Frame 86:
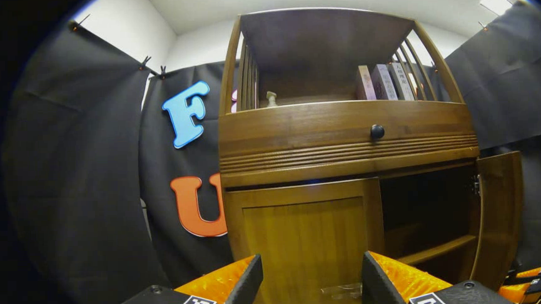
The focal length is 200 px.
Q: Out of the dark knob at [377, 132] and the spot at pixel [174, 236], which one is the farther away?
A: spot at pixel [174, 236]
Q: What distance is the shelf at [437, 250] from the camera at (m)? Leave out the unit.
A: 0.269
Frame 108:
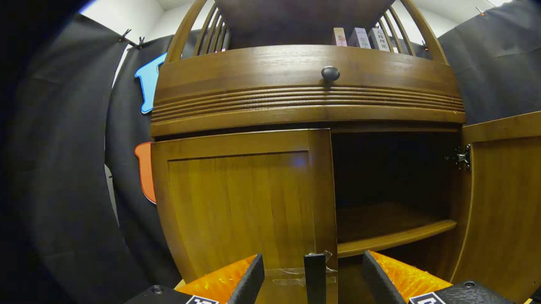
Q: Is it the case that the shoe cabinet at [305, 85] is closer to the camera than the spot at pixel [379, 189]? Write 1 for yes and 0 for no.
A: 1
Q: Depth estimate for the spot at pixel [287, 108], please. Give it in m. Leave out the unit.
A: 0.259
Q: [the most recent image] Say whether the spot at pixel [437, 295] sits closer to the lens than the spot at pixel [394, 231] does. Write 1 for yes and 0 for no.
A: 1
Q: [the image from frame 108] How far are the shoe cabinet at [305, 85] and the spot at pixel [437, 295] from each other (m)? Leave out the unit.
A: 0.284
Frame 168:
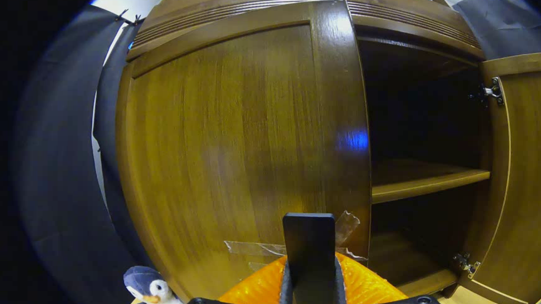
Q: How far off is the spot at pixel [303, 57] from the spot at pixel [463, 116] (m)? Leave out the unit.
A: 0.324
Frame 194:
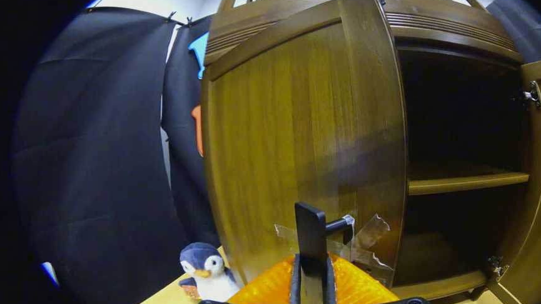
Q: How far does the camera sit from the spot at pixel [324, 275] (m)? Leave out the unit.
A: 0.092
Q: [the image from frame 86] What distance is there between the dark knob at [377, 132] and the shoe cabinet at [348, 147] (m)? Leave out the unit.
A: 0.056
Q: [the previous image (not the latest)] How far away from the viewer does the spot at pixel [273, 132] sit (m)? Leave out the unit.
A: 0.160
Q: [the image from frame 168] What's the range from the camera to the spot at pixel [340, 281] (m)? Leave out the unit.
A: 0.080
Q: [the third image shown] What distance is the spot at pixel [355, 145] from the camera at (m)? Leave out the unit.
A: 0.142
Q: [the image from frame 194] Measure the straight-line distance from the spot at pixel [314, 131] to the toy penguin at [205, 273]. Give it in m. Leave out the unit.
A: 0.379
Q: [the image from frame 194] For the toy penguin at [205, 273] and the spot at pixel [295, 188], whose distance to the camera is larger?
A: toy penguin at [205, 273]
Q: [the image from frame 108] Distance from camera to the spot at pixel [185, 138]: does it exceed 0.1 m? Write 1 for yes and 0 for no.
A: 1
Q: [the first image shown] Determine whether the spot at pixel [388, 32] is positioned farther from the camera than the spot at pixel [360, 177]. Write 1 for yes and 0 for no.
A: 1
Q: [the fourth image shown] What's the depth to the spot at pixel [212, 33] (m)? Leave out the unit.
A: 0.276
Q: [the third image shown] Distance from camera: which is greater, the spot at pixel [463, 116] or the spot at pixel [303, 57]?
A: spot at pixel [463, 116]
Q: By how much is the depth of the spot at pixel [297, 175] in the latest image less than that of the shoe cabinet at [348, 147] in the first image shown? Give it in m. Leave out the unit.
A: 0.131
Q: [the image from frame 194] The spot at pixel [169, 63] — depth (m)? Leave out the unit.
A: 0.783
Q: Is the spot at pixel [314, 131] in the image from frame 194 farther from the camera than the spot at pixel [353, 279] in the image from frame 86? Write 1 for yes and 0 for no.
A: 0
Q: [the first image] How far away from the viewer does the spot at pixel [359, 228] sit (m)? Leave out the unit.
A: 0.282
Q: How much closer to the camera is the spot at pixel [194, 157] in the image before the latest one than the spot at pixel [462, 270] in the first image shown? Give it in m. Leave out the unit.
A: 0.051
